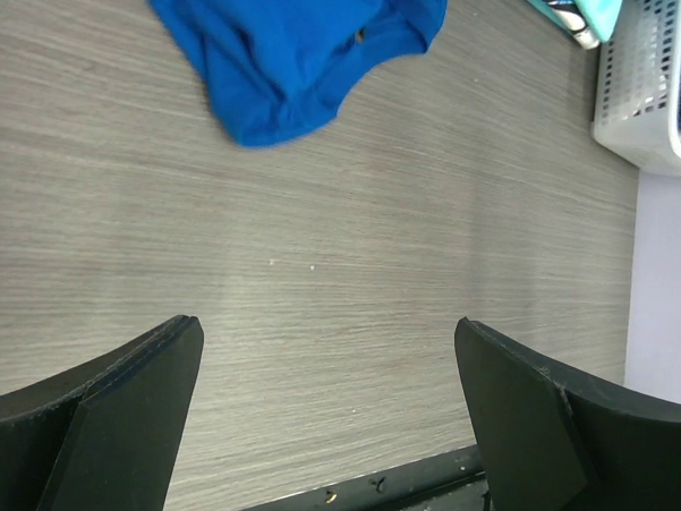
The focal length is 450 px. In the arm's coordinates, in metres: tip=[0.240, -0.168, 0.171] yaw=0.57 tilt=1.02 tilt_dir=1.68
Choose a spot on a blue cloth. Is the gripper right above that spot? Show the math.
Blue cloth: at (280, 62)
Where the gripper would land: (178, 302)
Gap right in the picture ≈ 0.053 m
Gap up in the picture ≈ 0.151 m
Picture right, in the arm's axes = (cos(yaw), sin(yaw)) = (cos(0.57), sin(0.57)) = (0.842, 0.540)
Picture up, in the arm's axes = (-sin(yaw), cos(yaw)) = (-0.540, 0.842)
Move = gap right × picture right + gap up × picture up = 0.053 × (0.842, 0.540) + 0.151 × (-0.540, 0.842) = (-0.037, 0.156) m
New position = tip + move = (0.240, -0.168) + (-0.037, 0.156) = (0.203, -0.012) m
Distance to move = √((-0.037)² + 0.156²) = 0.160 m
Lined up (within 0.02 m)? 0.160 ≥ 0.02, so no
